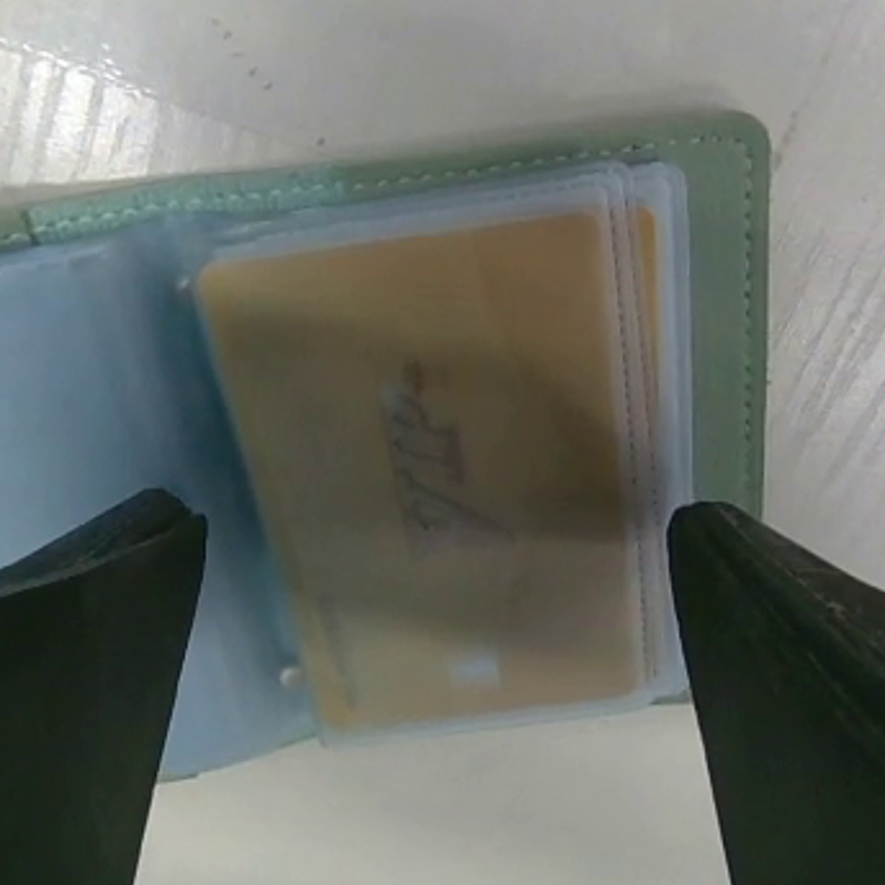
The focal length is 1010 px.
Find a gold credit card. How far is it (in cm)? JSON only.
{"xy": [423, 387], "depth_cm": 14.3}
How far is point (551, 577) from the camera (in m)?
0.159
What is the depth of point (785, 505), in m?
0.168
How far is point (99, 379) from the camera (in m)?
0.144
